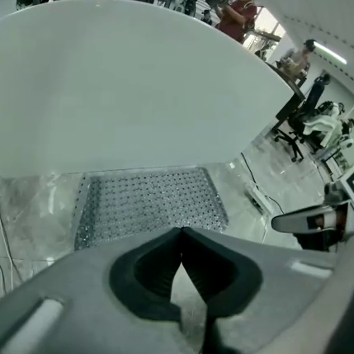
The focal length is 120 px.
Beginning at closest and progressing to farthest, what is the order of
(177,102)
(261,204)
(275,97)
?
(177,102) < (275,97) < (261,204)

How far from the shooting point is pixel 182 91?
30.3cm

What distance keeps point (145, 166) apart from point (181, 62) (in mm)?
430

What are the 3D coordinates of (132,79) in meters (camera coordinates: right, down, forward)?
(-0.108, -0.230, 0.239)

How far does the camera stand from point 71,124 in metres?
0.280

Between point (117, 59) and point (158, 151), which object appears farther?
point (158, 151)

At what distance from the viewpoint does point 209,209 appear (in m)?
0.571

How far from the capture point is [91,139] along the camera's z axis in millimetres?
349

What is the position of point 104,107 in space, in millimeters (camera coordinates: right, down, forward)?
(-195, -183, 277)

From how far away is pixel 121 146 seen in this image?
0.420 metres

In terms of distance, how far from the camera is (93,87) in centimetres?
22.4

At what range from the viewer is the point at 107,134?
0.358 metres

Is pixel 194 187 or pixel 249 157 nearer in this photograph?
pixel 194 187

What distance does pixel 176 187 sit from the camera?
577 millimetres

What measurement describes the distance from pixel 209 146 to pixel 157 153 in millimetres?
250

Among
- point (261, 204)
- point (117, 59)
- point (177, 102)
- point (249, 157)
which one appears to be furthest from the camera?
point (249, 157)

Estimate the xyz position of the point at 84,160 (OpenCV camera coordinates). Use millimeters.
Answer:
(-354, -59, 416)

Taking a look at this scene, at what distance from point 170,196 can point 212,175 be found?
29.5cm

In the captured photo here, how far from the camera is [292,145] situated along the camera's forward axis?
1387 millimetres

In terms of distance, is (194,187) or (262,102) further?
(194,187)

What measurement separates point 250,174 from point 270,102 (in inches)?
20.96

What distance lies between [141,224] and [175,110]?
0.415m

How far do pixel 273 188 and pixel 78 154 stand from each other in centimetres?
123.6
